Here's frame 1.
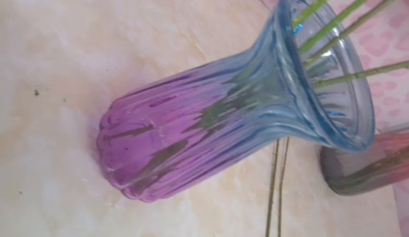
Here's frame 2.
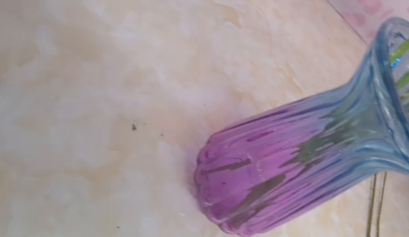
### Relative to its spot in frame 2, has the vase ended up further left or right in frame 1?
Left

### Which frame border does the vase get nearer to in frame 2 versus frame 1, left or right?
Right

